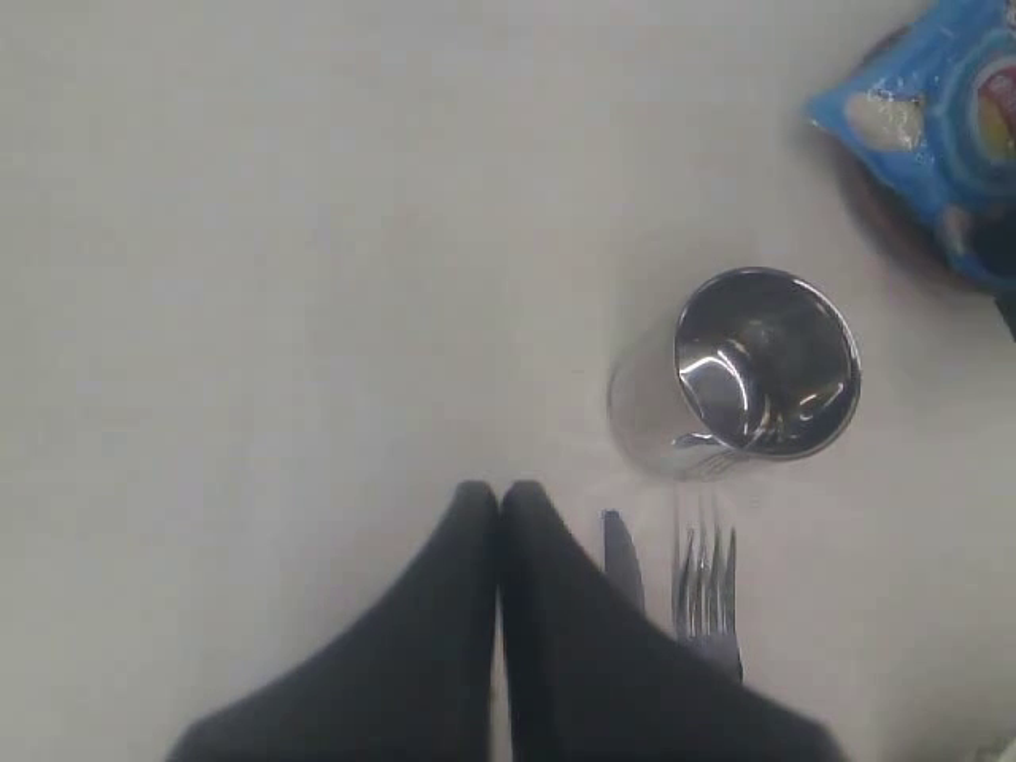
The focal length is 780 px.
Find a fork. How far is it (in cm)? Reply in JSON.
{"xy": [704, 596], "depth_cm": 31.9}
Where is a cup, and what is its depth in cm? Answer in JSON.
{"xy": [753, 377], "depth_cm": 32.7}
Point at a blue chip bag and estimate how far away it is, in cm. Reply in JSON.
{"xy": [926, 115], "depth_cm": 35.7}
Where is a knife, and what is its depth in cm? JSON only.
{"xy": [623, 572], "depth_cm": 31.8}
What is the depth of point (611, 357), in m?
0.345
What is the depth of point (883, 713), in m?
0.320
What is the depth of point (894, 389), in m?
0.364
